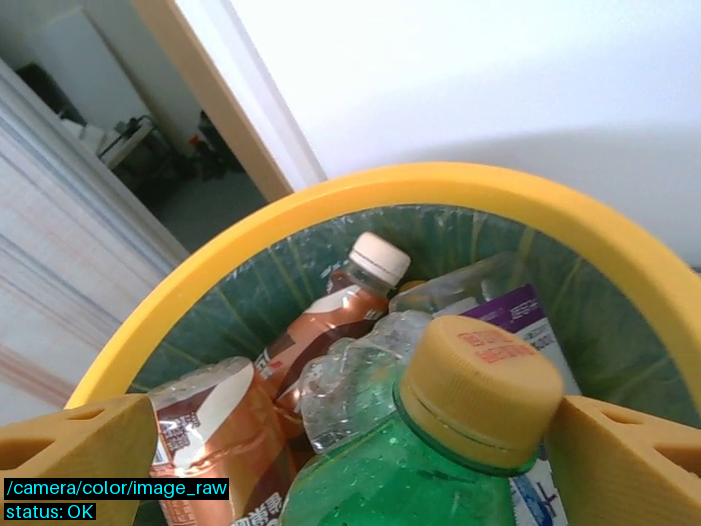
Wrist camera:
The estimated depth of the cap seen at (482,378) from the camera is 0.077m.
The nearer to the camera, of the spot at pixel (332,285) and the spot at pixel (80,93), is the spot at pixel (332,285).
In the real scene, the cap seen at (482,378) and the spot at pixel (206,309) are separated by 0.220m, point to point.
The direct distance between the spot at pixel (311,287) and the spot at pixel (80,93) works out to 3.150m.
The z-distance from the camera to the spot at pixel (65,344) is 0.589m.
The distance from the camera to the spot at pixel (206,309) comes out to 0.267m.
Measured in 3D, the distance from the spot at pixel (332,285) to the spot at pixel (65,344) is 0.524m.
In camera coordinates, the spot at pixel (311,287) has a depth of 0.295m.
